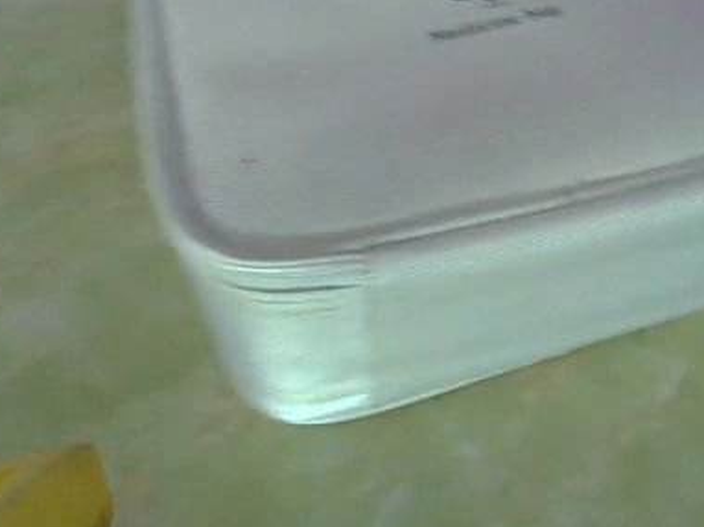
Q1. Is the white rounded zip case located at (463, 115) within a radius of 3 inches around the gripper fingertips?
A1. no

